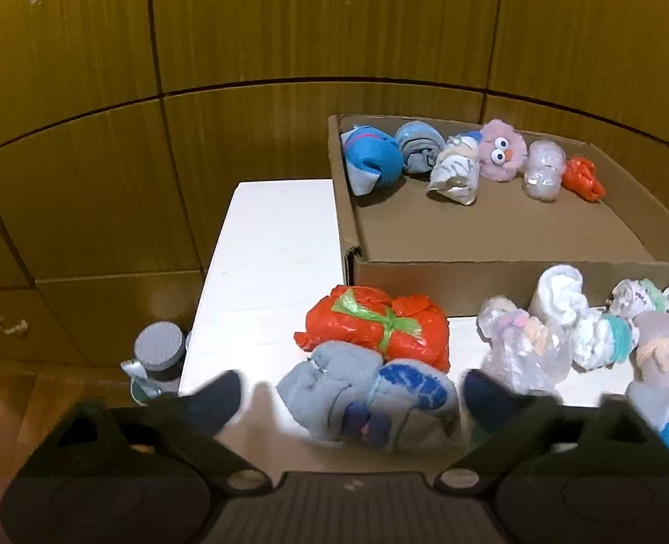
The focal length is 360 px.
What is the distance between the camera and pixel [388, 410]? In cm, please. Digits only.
12.4

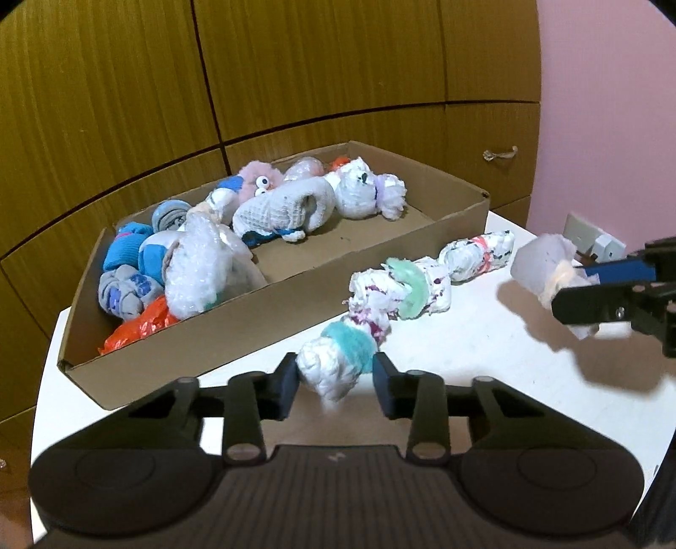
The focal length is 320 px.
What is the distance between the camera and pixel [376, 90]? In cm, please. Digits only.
32.3

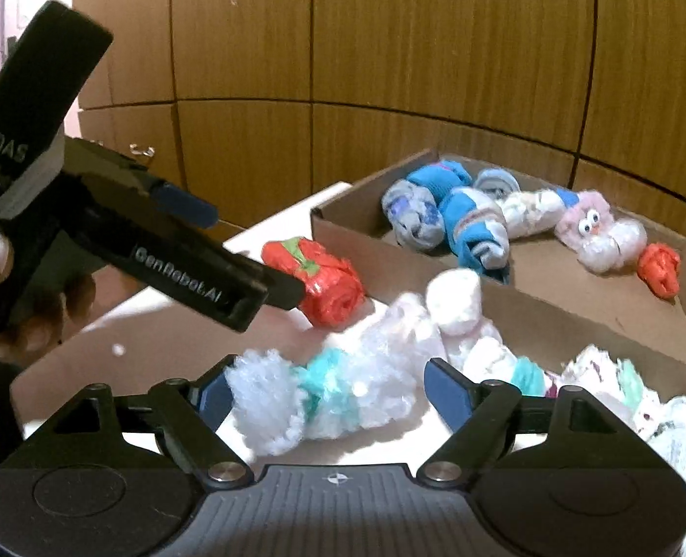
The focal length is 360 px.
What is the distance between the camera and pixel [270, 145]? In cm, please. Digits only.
49.8

